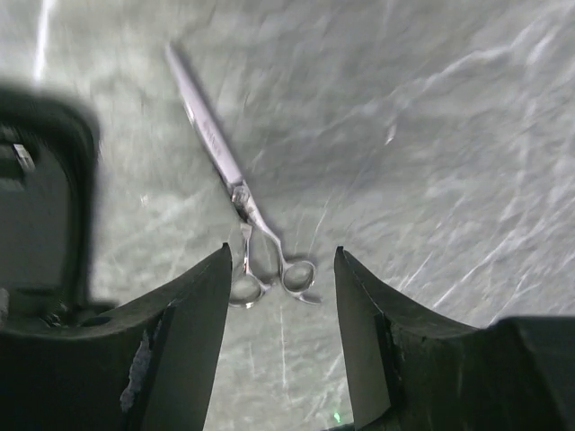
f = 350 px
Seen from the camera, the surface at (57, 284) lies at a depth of 16.8 cm.
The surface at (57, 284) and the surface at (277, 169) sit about 12.0 cm from each other.
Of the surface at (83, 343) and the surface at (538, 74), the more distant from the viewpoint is the surface at (538, 74).
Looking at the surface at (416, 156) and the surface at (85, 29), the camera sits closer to the surface at (85, 29).
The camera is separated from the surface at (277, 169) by 17.9 cm.
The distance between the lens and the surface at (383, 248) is 22.7 cm.
